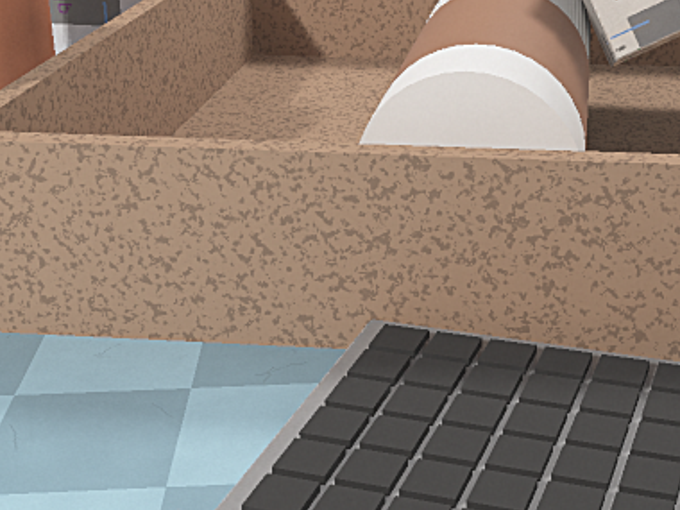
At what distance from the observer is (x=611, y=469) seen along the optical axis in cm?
35.0

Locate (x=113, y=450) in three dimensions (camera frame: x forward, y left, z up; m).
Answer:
(0.406, 0.070, -0.060)

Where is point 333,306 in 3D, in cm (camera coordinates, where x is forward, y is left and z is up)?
(45.3, 0.2, -1.8)

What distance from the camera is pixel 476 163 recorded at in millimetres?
421

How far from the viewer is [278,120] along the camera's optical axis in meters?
0.701

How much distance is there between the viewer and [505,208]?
16.74 inches

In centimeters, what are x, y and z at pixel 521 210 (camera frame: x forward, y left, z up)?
(42.4, -6.2, 1.5)

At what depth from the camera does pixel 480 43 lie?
0.496 meters

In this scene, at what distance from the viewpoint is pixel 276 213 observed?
1.453 ft

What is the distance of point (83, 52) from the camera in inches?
22.14

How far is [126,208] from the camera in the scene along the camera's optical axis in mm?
453

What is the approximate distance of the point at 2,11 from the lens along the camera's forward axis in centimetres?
63.7
